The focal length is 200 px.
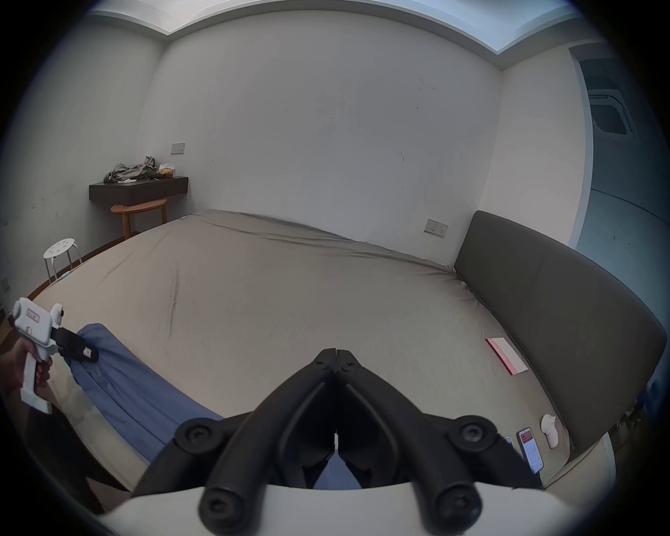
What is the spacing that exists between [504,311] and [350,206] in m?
1.134

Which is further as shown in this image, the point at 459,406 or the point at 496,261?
the point at 496,261

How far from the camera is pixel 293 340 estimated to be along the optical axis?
0.481 meters

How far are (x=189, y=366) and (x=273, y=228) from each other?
39.12 inches

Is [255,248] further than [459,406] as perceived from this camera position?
Yes

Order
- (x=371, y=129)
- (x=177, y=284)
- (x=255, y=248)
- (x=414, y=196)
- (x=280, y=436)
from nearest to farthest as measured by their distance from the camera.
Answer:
(x=280, y=436), (x=177, y=284), (x=255, y=248), (x=371, y=129), (x=414, y=196)

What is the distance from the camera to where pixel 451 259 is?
1.393m

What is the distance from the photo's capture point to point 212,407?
262 millimetres

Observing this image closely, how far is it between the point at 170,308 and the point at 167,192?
1.247 metres

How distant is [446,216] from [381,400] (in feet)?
4.931

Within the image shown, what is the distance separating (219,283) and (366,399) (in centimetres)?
66.6

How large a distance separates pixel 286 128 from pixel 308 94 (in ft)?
0.933

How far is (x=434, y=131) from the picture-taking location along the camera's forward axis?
3.364 feet

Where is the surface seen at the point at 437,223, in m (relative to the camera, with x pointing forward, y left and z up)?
(1.293, -0.745, 0.329)

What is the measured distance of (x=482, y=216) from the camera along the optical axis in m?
1.085

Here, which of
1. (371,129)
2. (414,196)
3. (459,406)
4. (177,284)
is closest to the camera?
(459,406)

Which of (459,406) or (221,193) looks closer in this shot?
(459,406)

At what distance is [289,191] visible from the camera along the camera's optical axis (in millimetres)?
1279

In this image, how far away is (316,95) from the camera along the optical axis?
0.982 metres

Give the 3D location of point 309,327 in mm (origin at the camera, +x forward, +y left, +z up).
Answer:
(536, 70, -164)

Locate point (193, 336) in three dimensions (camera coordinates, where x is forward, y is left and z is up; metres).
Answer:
(0.387, 0.345, -0.166)

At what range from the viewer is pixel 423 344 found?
56.9cm

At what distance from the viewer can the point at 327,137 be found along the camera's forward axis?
1112mm
